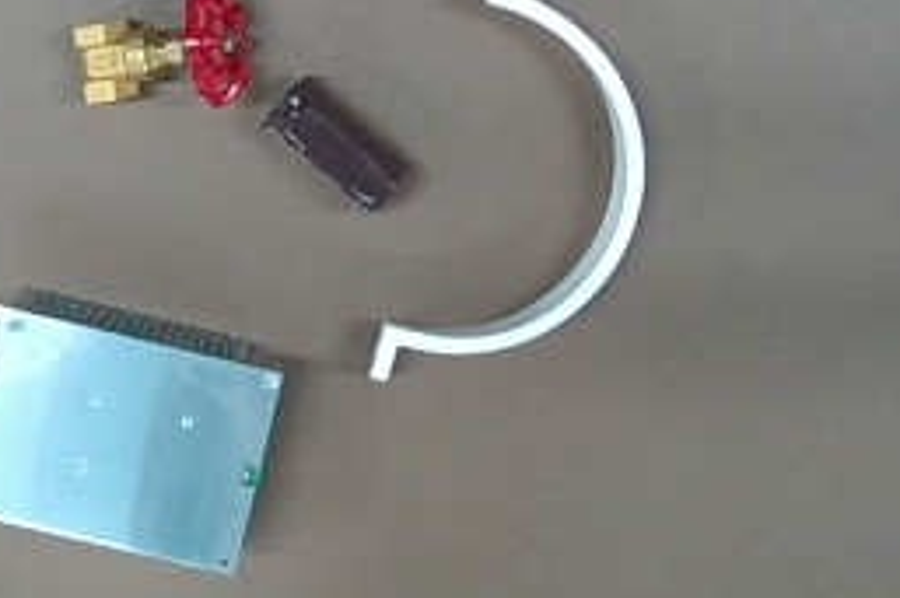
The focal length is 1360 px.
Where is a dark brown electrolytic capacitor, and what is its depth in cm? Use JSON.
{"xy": [309, 120], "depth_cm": 58.7}
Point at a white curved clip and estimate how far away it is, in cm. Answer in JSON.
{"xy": [628, 155], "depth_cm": 58.3}
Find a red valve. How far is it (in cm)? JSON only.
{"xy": [218, 43], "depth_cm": 56.2}
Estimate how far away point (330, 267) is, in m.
0.619
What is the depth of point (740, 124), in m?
0.602
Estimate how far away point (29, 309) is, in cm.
59.2
